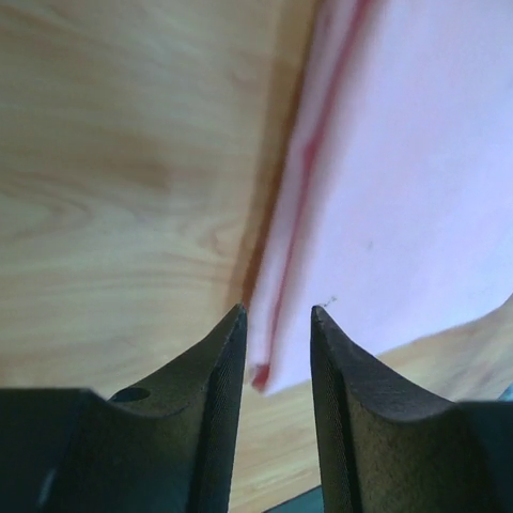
Operator: How far must the end effector move forward until its tips are level with the pink cloth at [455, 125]?
1) 122 mm
2) 75 mm
Robot: 2) 75 mm
Operator: How far across, left or right, is the pink cloth from the jaws?
1) 74 mm to the left
2) 74 mm to the right
Robot: 2) 74 mm to the right
